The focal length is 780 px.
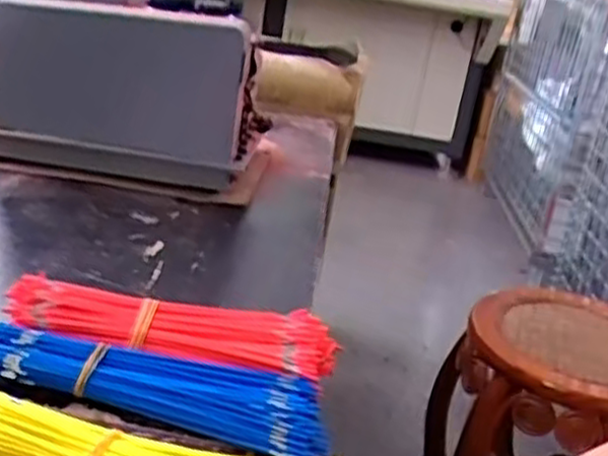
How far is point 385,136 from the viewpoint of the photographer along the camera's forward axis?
2599 mm

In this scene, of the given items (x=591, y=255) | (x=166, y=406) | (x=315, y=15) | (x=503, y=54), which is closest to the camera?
(x=166, y=406)

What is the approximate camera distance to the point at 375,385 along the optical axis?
151.9cm

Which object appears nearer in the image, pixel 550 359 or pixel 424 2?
pixel 550 359

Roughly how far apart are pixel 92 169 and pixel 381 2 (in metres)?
1.708

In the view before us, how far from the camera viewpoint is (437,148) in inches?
107.29

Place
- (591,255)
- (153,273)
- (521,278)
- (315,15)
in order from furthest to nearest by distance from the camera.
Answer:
(315,15) > (521,278) > (591,255) > (153,273)

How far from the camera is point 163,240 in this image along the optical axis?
796 mm

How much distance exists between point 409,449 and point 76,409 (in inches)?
36.86

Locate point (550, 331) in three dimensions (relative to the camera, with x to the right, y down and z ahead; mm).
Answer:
(345, 145, 1095)

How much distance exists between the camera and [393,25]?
2524 mm

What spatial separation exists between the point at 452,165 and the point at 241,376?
88.30 inches

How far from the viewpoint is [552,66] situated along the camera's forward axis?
1882 mm

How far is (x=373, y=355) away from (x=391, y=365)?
0.048m

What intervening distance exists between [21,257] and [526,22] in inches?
75.56

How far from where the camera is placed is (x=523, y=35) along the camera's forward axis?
2327 mm

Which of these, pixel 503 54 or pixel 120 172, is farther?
pixel 503 54

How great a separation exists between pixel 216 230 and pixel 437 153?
197.0 cm

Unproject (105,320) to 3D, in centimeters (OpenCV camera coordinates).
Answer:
(-15.1, 7.0, 58.5)

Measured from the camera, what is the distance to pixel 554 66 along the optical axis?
74.02 inches

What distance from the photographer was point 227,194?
920 millimetres

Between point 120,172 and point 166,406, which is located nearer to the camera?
point 166,406

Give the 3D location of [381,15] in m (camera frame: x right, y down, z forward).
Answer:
(0.248, -0.683, 2.537)
